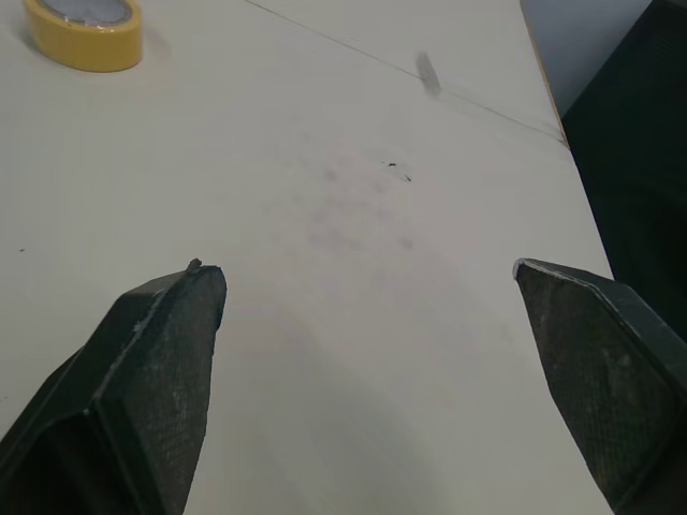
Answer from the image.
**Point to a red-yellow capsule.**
This photo doesn't show any red-yellow capsule.

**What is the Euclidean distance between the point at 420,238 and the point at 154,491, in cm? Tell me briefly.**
Just about 17.3 cm.

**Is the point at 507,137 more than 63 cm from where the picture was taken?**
Nope.

